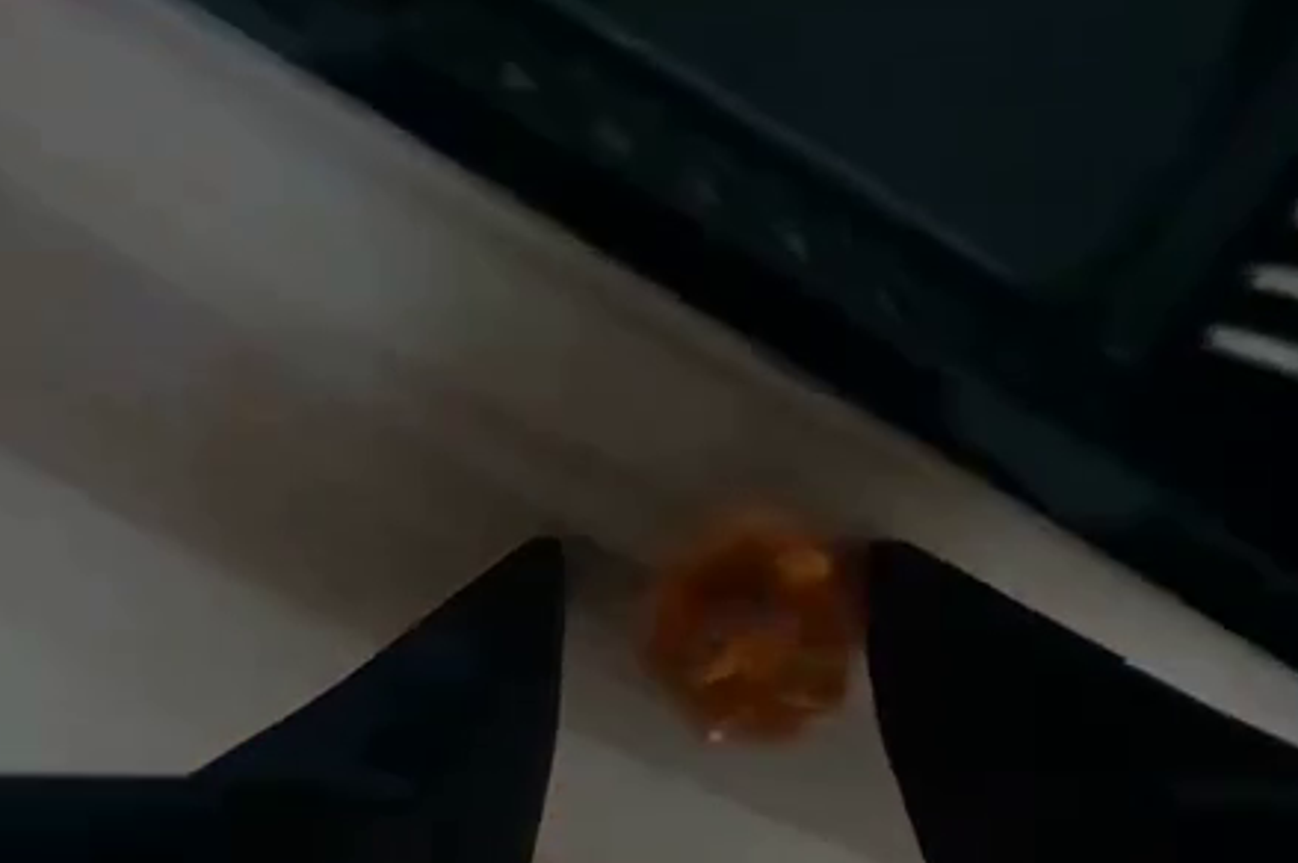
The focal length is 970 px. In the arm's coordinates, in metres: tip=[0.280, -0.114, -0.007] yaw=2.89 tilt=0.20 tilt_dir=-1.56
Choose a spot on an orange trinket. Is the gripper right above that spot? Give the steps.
Orange trinket: pixel (755, 630)
Spot straight below the gripper: (707, 575)
Offset right in the picture ≈ 0.004 m
Offset up in the picture ≈ -0.005 m
Picture right, in the arm's axes = (cos(yaw), sin(yaw)) = (cos(2.89), sin(2.89)) = (-0.969, 0.249)
Picture up, in the arm's axes = (-sin(yaw), cos(yaw)) = (-0.249, -0.969)
Move = offset right × picture right + offset up × picture up = 0.004 × (-0.969, 0.249) + (-0.005) × (-0.249, -0.969) = (-0.003, 0.006) m
Target = tip + move = (0.280, -0.114) + (-0.003, 0.006) = (0.277, -0.108) m
Length of the move = √((-0.003)² + 0.006²) = 0.007 m
Lined up (within 0.02 m)? 0.007 < 0.02, so yes
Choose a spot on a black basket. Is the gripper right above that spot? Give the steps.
Black basket: pixel (1054, 78)
Spot straight below the gripper: (707, 575)
Offset right in the picture ≈ 0.034 m
Offset up in the picture ≈ 0.054 m
Picture right, in the arm's axes = (cos(yaw), sin(yaw)) = (cos(2.89), sin(2.89)) = (-0.969, 0.249)
Picture up, in the arm's axes = (-sin(yaw), cos(yaw)) = (-0.249, -0.969)
Move = offset right × picture right + offset up × picture up = 0.034 × (-0.969, 0.249) + 0.054 × (-0.249, -0.969) = (-0.046, -0.044) m
Target = tip + move = (0.280, -0.114) + (-0.046, -0.044) = (0.234, -0.158) m
Length of the move = √((-0.046)² + (-0.044)²) = 0.064 m
Lined up (within 0.02 m)? 0.064 ≥ 0.02, so no
